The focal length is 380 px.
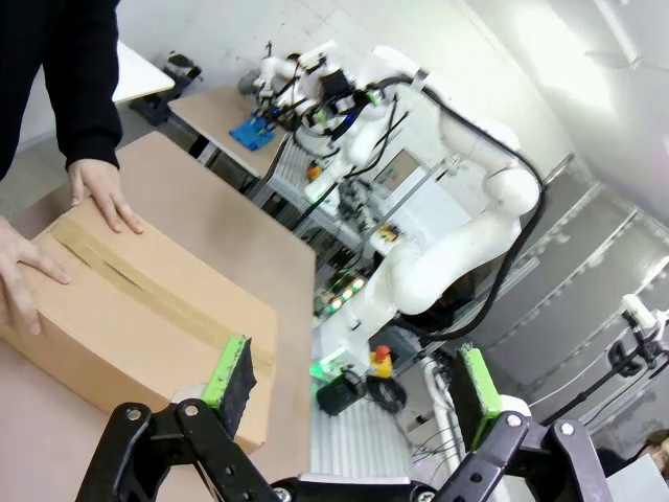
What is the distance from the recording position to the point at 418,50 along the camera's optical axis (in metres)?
2.855

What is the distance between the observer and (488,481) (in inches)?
2.87

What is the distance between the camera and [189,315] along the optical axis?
475mm

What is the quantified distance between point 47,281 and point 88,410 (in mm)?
165

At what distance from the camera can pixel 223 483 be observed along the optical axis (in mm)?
72

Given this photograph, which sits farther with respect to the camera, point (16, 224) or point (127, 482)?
point (16, 224)

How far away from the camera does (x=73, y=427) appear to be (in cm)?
34.0

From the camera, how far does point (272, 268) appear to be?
0.963 meters

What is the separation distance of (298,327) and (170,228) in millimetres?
365

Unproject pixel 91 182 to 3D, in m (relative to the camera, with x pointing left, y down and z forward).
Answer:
(0.356, -0.124, 0.444)

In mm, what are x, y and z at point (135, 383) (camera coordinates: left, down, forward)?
(222, 122, 350)

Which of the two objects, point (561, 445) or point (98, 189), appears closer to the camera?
point (561, 445)

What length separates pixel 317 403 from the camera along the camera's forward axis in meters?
0.680

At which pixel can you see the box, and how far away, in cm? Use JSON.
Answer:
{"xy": [136, 303], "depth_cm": 42.0}

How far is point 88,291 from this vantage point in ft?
1.233

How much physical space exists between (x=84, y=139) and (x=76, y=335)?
306 millimetres

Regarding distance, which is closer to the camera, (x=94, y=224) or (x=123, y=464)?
(x=123, y=464)

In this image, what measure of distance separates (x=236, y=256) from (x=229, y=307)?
0.365m
